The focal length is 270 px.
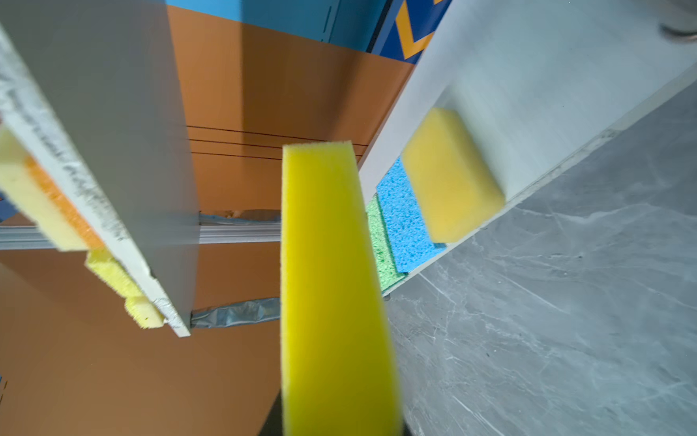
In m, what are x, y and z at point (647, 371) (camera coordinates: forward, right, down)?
(0.201, 0.208, 0.099)

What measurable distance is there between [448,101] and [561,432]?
302mm

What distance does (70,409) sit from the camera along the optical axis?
1.857 feet

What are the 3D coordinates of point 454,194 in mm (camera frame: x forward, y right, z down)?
(239, 92, -20)

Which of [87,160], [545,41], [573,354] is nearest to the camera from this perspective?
[87,160]

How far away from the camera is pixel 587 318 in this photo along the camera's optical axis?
0.760ft

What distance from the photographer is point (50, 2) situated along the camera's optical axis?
84 millimetres

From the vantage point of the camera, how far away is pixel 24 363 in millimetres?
566

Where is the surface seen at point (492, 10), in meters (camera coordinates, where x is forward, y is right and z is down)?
(0.230, 0.123, -0.167)

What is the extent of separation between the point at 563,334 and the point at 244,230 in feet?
2.623

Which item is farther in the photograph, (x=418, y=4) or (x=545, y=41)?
(x=418, y=4)

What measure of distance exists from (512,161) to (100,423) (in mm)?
901

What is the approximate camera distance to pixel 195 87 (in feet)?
1.379

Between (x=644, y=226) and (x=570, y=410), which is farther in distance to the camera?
(x=570, y=410)

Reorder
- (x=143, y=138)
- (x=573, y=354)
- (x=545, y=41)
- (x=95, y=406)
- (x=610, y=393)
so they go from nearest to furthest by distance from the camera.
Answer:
(x=143, y=138), (x=545, y=41), (x=610, y=393), (x=573, y=354), (x=95, y=406)

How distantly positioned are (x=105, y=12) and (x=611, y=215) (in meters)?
0.347

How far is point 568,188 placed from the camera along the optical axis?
24.1 cm

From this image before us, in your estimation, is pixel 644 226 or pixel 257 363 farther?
pixel 257 363

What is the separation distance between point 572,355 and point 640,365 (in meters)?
0.042

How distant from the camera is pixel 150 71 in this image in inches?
7.30

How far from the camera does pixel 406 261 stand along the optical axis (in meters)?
0.323

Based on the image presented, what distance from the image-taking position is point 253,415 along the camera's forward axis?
0.680 m

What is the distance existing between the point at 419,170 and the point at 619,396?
22.4 centimetres
